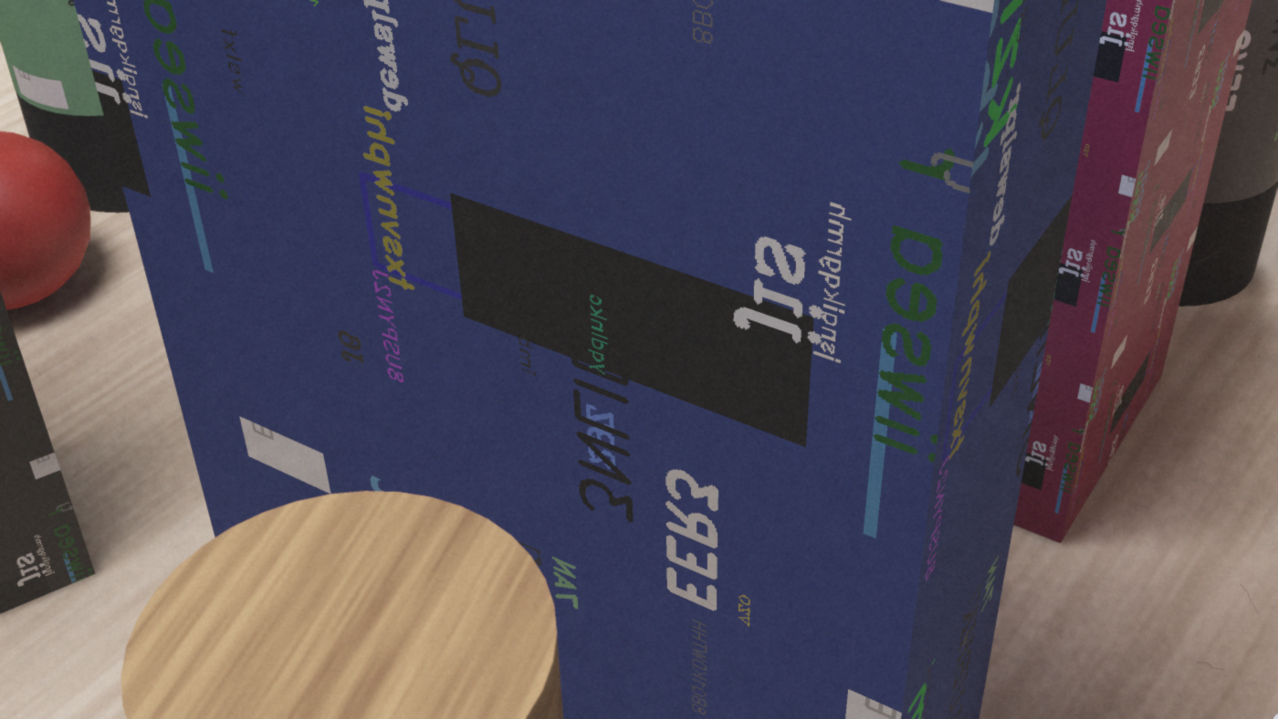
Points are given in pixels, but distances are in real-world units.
how far is it pixel (623, 582) to pixel (892, 531) Roughly 7.0 cm.
How far back from the lens is pixel (392, 5)? Roughly 26.8 cm.
Which is nearer to the camera, would you say: pixel (29, 658) or pixel (892, 531)? Pixel (892, 531).
Where along the depth axis is pixel (623, 582), counting from the camera? Roughly 32.3 cm.
How far does pixel (515, 534) lie from the point of view of this shot? Roughly 33.5 cm.
I'd like the distance from the camera to pixel (862, 703). Roughly 30.3 cm.
